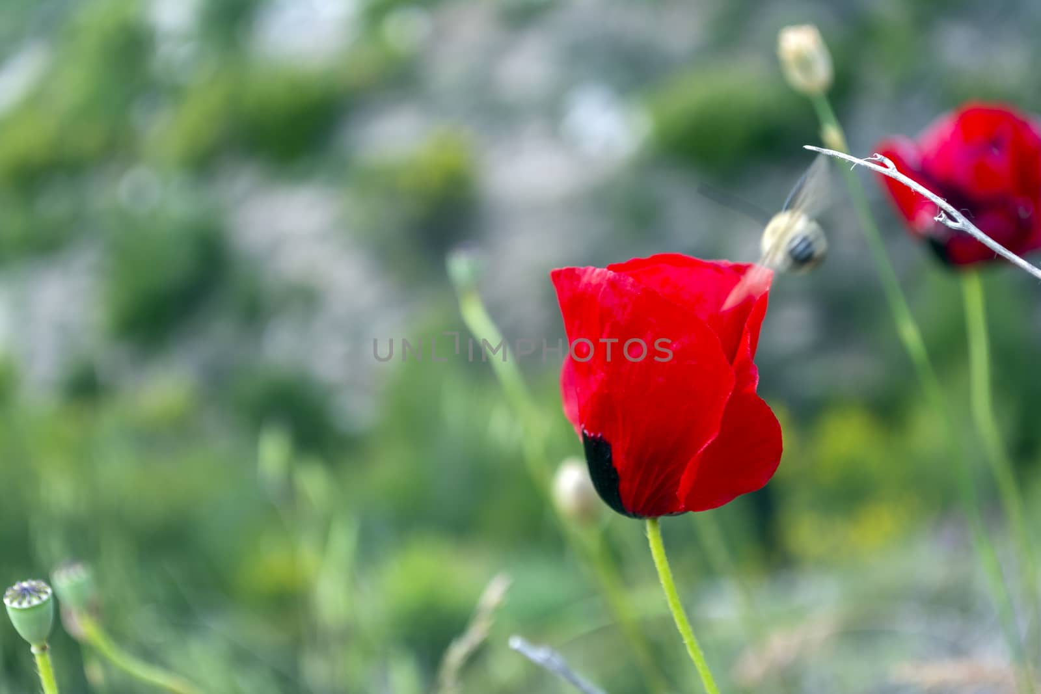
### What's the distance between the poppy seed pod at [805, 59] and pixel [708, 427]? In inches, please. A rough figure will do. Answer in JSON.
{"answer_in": 4}

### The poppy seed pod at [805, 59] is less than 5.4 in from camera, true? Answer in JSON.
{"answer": false}

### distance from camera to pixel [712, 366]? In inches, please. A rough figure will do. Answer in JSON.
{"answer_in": 9}

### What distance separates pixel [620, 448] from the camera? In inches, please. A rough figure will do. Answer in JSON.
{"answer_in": 9}

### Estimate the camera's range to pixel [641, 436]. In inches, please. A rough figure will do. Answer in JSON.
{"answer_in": 9}

